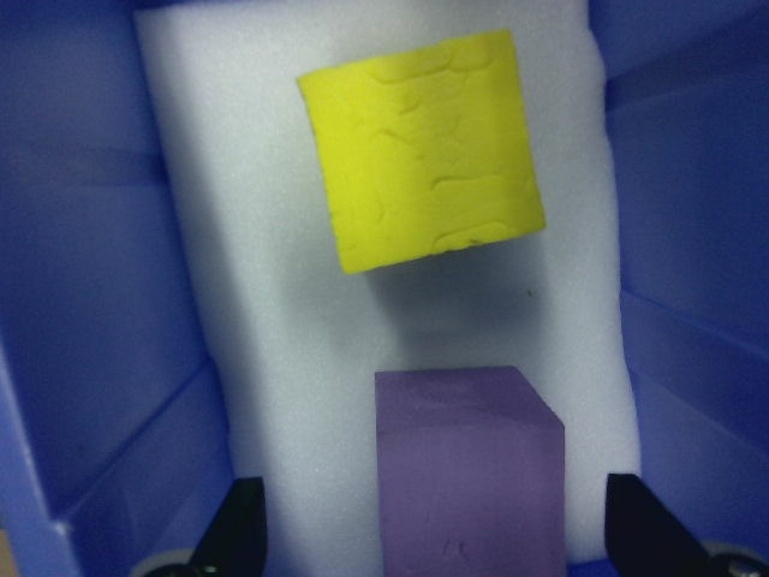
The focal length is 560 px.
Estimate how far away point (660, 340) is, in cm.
19.9
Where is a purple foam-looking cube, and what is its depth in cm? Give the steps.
Position in the image: (469, 439)
Endpoints: (378, 473), (563, 472)
Apparent size = √((563 - 378)² + (473 - 472)²) = 185 px
Real size ≈ 5.7 cm
Distance = focal length · real size / apparent size = 560 · 5.7 / 185 = 17.3 cm
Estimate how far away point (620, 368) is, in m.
0.23
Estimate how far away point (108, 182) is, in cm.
17.3
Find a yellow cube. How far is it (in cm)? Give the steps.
Position in the image: (423, 137)
Endpoints: (324, 175), (525, 128)
Apparent size = √((525 - 324)² + (175 - 128)²) = 206 px
Real size ≈ 5.8 cm
Distance = focal length · real size / apparent size = 560 · 5.8 / 206 = 15.8 cm
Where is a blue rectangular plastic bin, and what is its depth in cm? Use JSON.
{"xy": [115, 469], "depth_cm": 14.9}
